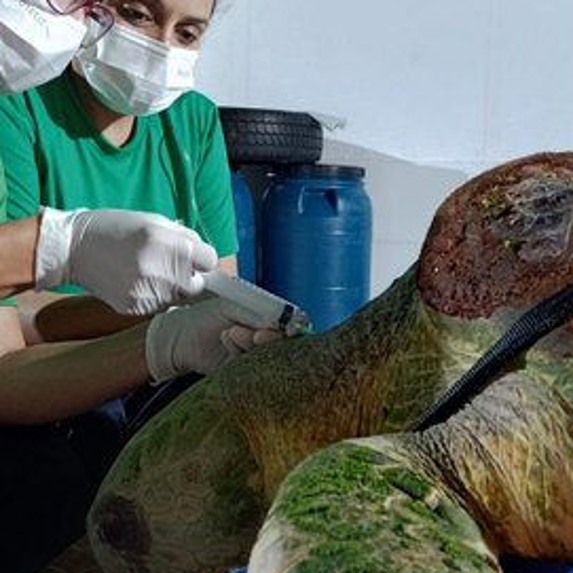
(1) Estimate depth: the latex glove located at [121, 256]. Tell me briefly.
Solution: Estimated at 90.1cm.
(2) What distance separates the syringe from the camera? Answer in a sentence.
Solution: That's 88.7cm.
(3) Is the point at [51, 172] nearer the camera than the point at [189, 453] is?
Solution: No
(4) Which is further into the scene, the point at [451, 256] or the point at [9, 474]? Tell me briefly.
Solution: Looks like the point at [9, 474].
